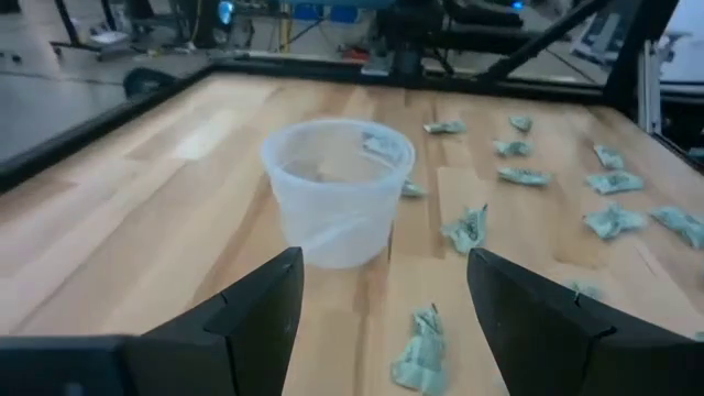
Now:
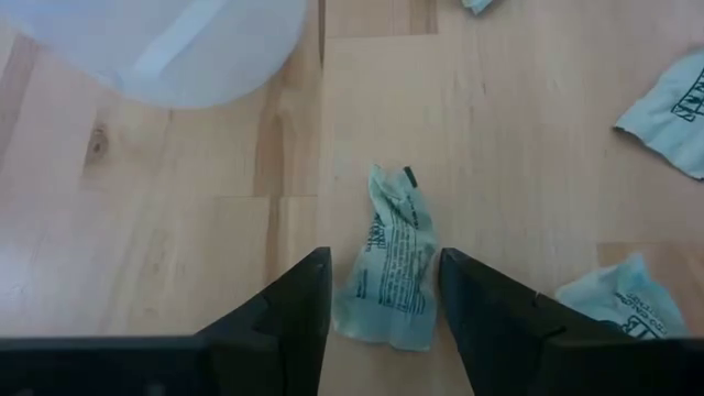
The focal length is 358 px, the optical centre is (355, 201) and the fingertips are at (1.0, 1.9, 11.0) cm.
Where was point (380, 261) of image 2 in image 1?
[419, 343]
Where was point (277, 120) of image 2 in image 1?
[366, 283]
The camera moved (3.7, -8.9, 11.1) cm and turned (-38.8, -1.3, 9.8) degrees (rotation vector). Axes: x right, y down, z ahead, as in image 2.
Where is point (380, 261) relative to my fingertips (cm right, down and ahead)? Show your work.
Same point in image 1: (419, 343)
Lens distortion: small
Corrected for the turn = (419, 343) rotated by (38.8, 1.3, -9.8) degrees = (428, 78)
Parallax in y = 78 − 261 = -183 px
Pixels from centre = 78 − 201 = -123 px
Depth = (focal length × move down − pixels from centre × move ahead) / parallax = (358 × (-8.9) − (-123) × 11.1) / (-183) = (-3186.2 − (-1365.3)) / (-183) = -1820.9 / (-183) = 10.0 cm
Right of the camera = (x − centre x) × depth / focal length = (380 − 355) × 10.0 / 358 = 0.7 cm
Down from the camera = (y − centre y) × depth / focal length = (261 − 201) × 10.0 / 358 = 1.7 cm
Offset = (right, down, depth) − fingertips = (0.7, 1.7, 10.0) − (1.0, 1.9, 11.0) = (-0.3, -0.2, -1.0) cm
Between the fingers? yes
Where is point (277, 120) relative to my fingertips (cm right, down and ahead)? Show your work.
Same point in image 1: (366, 283)
Lens distortion: small
Corrected for the turn = (366, 283) rotated by (38.8, 1.3, -9.8) degrees = (368, 24)
Parallax in y = 24 − 120 = -96 px
Pixels from centre = 24 − 201 = -177 px
Depth = (focal length × move down − pixels from centre × move ahead) / parallax = (358 × (-8.9) − (-177) × 11.1) / (-96) = (-3186.2 − (-1964.7)) / (-96) = -1221.5 / (-96) = 12.7 cm
Right of the camera = (x − centre x) × depth / focal length = (277 − 355) × 12.7 / 358 = -2.8 cm
Down from the camera = (y − centre y) × depth / focal length = (120 − 201) × 12.7 / 358 = -2.9 cm
Offset = (right, down, depth) − fingertips = (-2.8, -2.9, 12.7) − (1.0, 1.9, 11.0) = (-3.8, -4.8, 1.7) cm
Between the fingers? no
